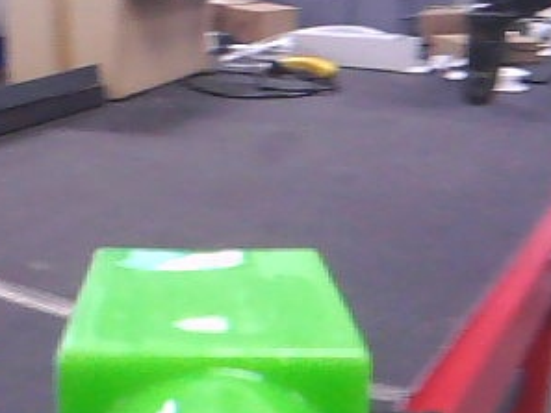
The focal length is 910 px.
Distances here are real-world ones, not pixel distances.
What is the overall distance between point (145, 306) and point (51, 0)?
5.253ft

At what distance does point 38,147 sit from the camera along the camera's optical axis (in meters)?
1.332

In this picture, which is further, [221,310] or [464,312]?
[464,312]

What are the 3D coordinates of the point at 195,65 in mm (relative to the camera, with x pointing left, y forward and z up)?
(143, 1620, 253)

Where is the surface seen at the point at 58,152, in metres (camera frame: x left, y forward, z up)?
(0.320, 1.316, 0.080)

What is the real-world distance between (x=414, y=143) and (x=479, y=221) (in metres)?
0.223

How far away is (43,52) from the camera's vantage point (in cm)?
167.4

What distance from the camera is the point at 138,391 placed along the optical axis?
0.092 meters

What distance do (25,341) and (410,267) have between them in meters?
0.433

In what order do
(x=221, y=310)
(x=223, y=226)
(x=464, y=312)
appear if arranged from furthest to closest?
1. (x=223, y=226)
2. (x=464, y=312)
3. (x=221, y=310)

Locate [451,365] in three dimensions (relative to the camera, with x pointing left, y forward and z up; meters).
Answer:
(-0.163, 0.865, -0.149)

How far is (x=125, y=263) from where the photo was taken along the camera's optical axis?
11.9 centimetres

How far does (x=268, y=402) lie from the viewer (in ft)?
0.299

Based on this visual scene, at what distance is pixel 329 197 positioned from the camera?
3.718 ft

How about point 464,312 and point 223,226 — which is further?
point 223,226

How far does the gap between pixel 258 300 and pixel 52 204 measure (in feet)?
3.355

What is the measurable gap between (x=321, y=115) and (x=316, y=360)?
1424mm

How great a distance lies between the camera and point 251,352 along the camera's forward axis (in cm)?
9.4

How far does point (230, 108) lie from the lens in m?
1.544

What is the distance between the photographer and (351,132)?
4.577 ft

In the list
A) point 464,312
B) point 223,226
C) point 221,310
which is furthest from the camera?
point 223,226

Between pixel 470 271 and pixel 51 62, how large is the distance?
0.956 m
